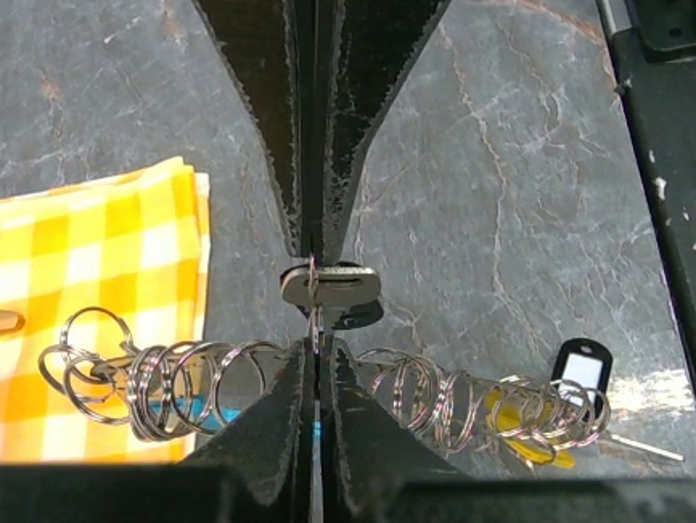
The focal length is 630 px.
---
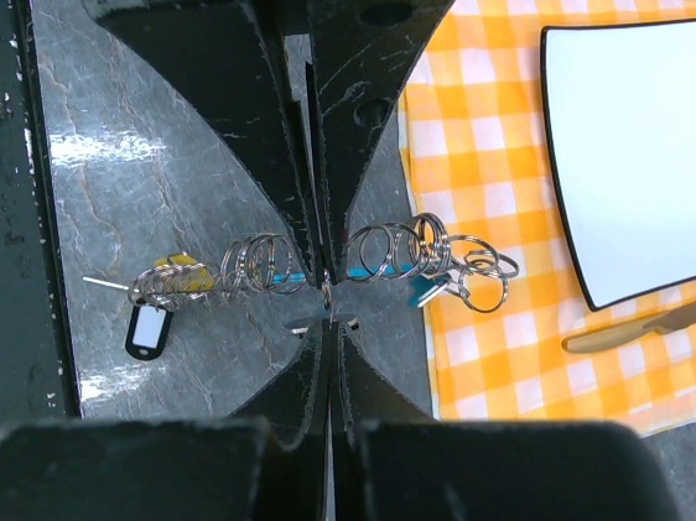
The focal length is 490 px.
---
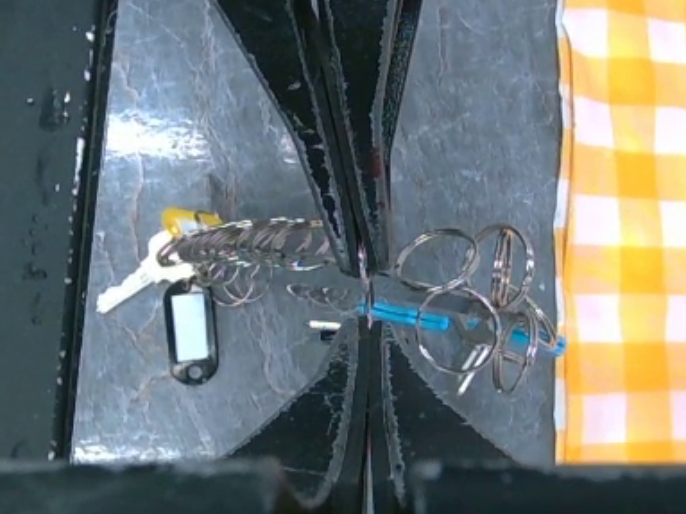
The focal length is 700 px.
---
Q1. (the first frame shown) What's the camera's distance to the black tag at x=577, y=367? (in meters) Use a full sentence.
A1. The photo places the black tag at x=577, y=367 at a depth of 0.275 m.

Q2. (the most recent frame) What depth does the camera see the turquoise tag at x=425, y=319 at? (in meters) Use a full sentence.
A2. From where the picture was taken, the turquoise tag at x=425, y=319 is about 0.325 m away.

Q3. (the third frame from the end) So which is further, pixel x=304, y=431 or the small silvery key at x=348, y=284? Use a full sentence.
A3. Comparing how far pixel x=304, y=431 and the small silvery key at x=348, y=284 are from the camera, the farther is the small silvery key at x=348, y=284.

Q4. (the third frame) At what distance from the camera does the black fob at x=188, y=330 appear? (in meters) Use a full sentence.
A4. The black fob at x=188, y=330 appears at a camera distance of 0.321 m.

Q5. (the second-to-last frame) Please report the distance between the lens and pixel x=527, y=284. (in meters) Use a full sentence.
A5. From where the picture was taken, pixel x=527, y=284 is about 0.371 m away.

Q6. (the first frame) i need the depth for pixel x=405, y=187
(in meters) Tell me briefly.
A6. The z-distance from the camera to pixel x=405, y=187 is 0.340 m.

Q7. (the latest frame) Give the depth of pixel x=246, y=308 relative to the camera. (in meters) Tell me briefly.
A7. From the lens, pixel x=246, y=308 is about 0.329 m away.

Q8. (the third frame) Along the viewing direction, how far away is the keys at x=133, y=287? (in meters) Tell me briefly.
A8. The keys at x=133, y=287 are at a depth of 0.322 m.

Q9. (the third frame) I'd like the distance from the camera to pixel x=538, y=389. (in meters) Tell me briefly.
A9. The depth of pixel x=538, y=389 is 0.345 m.

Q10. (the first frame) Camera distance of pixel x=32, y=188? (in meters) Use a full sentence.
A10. From where the picture was taken, pixel x=32, y=188 is about 0.411 m away.

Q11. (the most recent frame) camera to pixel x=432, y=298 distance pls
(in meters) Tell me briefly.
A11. From the lens, pixel x=432, y=298 is about 0.334 m away.

